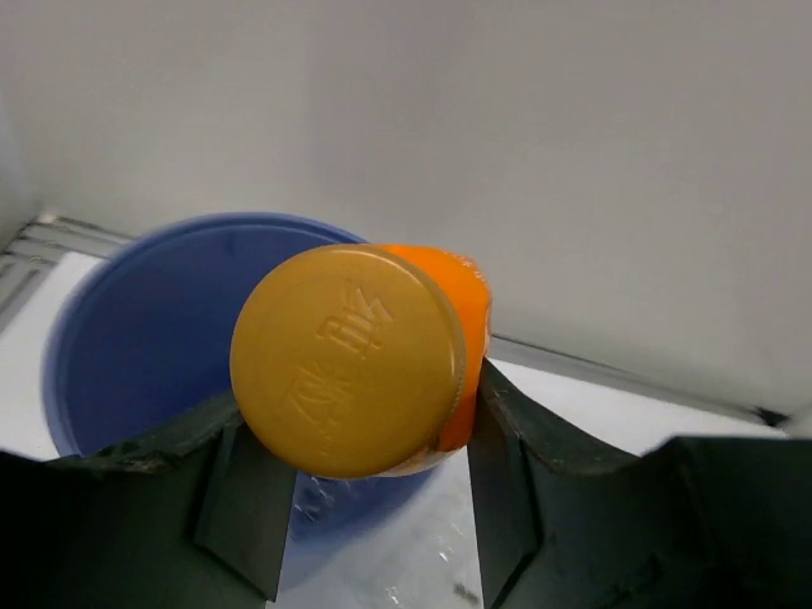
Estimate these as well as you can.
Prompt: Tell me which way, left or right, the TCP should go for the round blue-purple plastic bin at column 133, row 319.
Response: Left.

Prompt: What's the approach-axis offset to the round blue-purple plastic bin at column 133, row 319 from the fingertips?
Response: 12.8 cm.

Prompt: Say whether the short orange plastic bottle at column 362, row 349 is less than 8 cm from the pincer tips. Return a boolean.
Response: True

